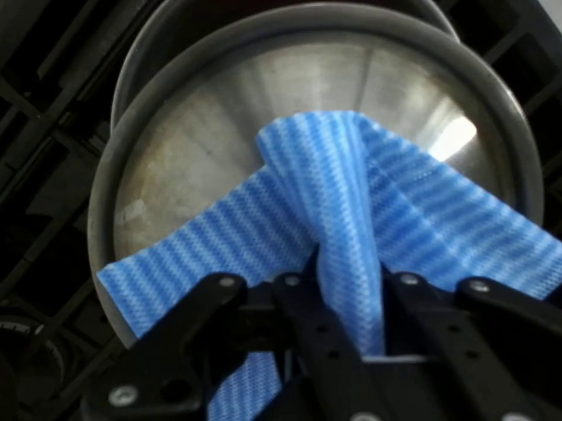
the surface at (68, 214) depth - 327mm
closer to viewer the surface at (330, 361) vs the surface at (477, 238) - the surface at (330, 361)
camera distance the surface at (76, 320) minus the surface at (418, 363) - 281mm
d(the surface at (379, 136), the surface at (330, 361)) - 97mm
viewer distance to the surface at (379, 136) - 160mm
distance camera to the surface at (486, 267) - 161mm
